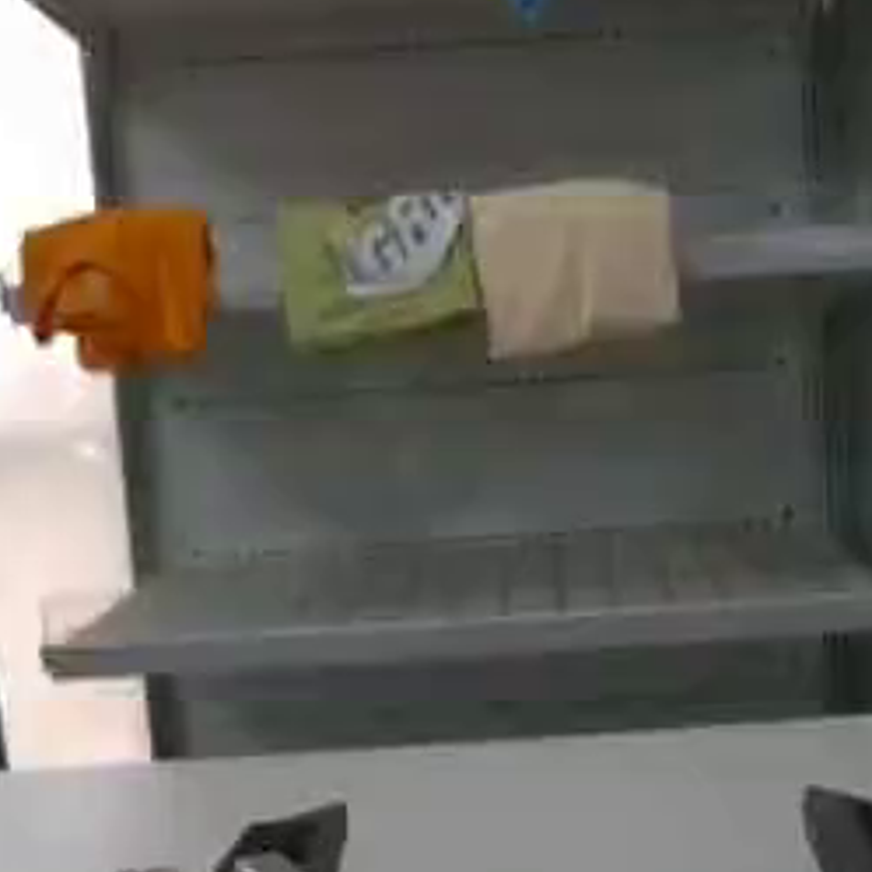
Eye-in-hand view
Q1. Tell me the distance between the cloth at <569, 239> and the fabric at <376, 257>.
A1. 18.6 cm.

